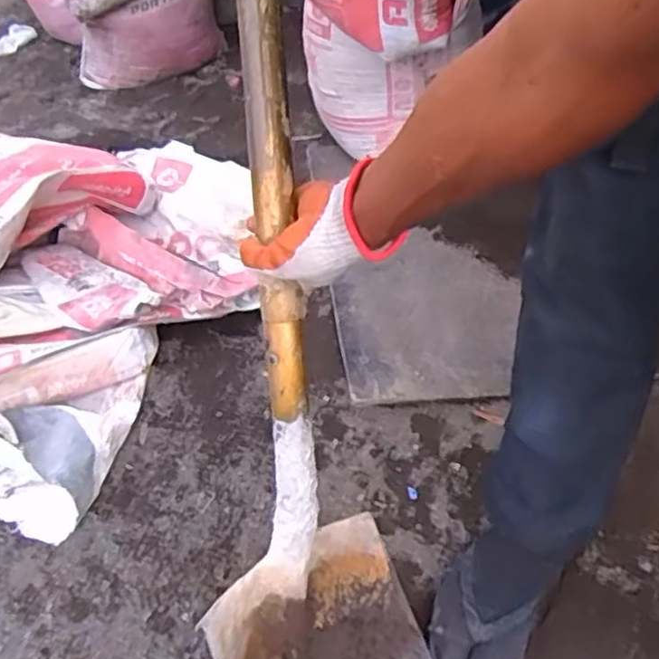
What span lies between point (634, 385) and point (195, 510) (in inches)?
20.94

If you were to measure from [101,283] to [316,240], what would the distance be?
25.13 inches

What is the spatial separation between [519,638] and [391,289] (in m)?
0.516

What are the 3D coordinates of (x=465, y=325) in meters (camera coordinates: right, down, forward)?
(0.203, -0.016, 1.032)

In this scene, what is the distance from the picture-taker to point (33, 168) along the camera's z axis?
1.068 meters

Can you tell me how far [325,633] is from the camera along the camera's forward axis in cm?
69.2

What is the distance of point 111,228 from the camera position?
1.086m

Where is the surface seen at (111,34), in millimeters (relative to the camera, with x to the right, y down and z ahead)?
(-521, -709, 1517)

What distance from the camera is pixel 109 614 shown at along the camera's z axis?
2.585 ft

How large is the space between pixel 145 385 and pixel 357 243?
583mm

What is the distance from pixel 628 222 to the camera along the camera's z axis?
49.9cm

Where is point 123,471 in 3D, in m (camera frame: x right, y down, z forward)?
(-0.269, 0.175, 0.900)

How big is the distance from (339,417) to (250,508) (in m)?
0.170

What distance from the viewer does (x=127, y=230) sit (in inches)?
41.82

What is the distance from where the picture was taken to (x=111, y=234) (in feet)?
3.556

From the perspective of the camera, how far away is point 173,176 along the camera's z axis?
1238 mm

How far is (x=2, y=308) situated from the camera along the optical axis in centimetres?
97.5

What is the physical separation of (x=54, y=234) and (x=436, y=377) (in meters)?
0.702
